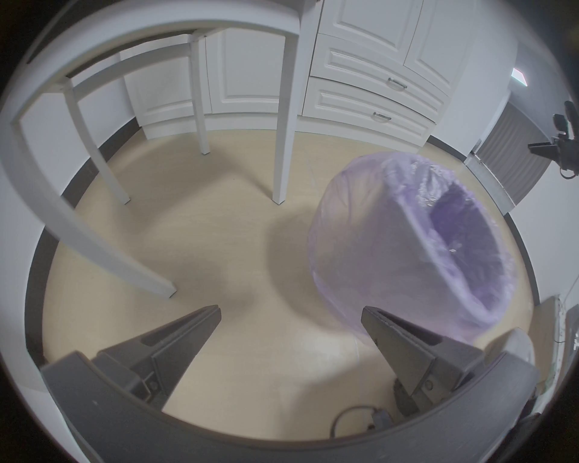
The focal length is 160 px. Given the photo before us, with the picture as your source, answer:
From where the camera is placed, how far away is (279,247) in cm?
34.5

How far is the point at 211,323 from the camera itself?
8.1cm

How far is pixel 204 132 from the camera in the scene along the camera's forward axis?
44.2cm

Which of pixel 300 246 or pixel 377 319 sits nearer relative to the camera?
pixel 377 319

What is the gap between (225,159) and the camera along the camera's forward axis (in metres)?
0.50

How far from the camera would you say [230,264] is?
1.014 ft

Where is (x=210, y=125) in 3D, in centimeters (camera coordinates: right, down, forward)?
(-36.8, -50.2, 59.7)

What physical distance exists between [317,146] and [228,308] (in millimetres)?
671

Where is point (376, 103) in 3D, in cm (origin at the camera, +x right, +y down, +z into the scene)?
(41.1, -60.6, 53.9)

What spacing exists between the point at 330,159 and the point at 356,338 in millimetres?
598

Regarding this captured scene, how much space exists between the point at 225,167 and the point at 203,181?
8.9 centimetres

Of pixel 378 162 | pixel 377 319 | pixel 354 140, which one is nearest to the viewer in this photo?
pixel 377 319

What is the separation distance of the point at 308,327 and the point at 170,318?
266 millimetres

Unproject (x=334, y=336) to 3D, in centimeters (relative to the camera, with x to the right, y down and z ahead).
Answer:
(8.8, 19.9, 25.7)

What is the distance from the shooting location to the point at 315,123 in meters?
0.66

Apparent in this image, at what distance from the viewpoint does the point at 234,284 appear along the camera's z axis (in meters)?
0.29

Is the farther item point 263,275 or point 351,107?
point 351,107

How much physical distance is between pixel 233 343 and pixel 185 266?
7.22 inches

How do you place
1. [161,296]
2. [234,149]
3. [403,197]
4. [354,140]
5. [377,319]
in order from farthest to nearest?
[354,140] → [234,149] → [161,296] → [403,197] → [377,319]

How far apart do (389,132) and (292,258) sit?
2.871 ft

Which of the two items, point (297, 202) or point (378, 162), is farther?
point (297, 202)

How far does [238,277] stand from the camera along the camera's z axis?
11.73 inches

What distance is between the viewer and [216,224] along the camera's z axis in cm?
35.5
